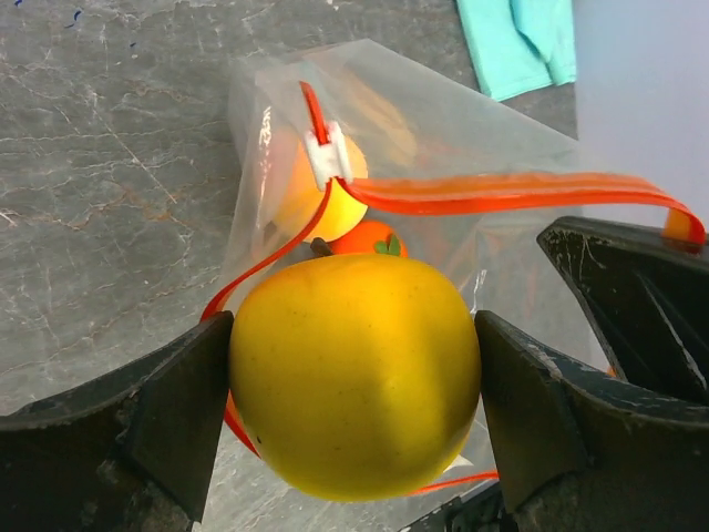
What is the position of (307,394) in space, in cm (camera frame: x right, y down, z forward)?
(-1.3, 3.2, 10.7)

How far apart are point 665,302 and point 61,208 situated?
0.988ft

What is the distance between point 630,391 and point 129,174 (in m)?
0.29

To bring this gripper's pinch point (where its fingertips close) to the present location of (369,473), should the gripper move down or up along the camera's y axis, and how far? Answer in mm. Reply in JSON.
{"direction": "down", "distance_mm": 33}

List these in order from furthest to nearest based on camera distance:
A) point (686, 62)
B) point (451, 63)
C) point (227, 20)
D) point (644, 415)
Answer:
point (686, 62) > point (451, 63) > point (227, 20) > point (644, 415)

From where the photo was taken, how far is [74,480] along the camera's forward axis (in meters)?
0.06

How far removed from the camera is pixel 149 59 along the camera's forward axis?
28.6cm

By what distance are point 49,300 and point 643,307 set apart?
294 mm

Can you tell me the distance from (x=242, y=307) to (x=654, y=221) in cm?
68.6

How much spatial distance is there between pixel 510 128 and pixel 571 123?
18.7 centimetres

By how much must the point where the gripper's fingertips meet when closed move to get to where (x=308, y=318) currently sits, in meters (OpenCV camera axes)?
(-0.011, -0.005, -0.037)

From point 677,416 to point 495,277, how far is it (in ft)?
1.55

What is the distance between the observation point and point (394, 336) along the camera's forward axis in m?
0.11

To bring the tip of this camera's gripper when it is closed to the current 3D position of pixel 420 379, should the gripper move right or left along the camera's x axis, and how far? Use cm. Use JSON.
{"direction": "right", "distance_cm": 1.7}

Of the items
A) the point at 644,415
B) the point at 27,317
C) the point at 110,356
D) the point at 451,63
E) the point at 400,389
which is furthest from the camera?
the point at 451,63

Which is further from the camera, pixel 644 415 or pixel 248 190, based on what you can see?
pixel 248 190

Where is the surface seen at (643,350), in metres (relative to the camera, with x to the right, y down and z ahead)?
(0.096, 0.029, 0.146)

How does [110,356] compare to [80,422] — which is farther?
[110,356]

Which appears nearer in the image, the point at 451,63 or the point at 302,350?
the point at 302,350

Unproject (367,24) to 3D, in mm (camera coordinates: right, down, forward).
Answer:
(6, -228, 408)

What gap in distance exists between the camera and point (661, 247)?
5.38 inches

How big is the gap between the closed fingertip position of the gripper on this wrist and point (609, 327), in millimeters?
92

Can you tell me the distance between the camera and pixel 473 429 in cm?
48.5

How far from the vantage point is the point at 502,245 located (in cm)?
53.3

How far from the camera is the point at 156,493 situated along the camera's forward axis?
0.09m

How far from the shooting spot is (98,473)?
2.72 inches

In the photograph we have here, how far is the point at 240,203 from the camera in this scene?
1.055 feet
